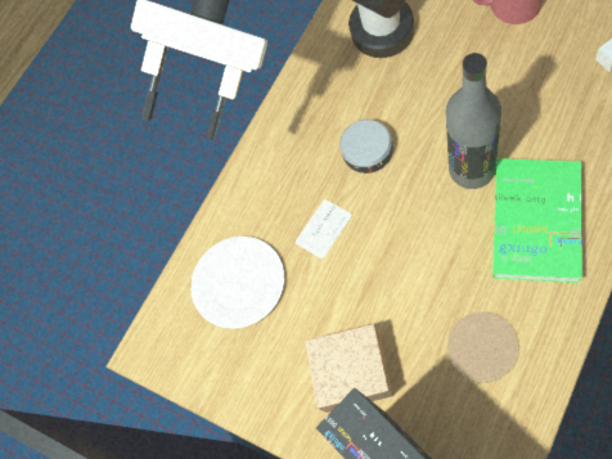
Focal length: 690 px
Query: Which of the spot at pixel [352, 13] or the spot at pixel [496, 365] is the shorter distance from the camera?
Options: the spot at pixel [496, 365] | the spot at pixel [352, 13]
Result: the spot at pixel [496, 365]
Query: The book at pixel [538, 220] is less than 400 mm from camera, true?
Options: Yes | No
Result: No
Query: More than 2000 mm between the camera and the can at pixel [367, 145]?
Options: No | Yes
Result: No
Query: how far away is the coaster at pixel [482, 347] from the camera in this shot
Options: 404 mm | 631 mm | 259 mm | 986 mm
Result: 986 mm
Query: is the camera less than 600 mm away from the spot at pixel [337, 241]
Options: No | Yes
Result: No
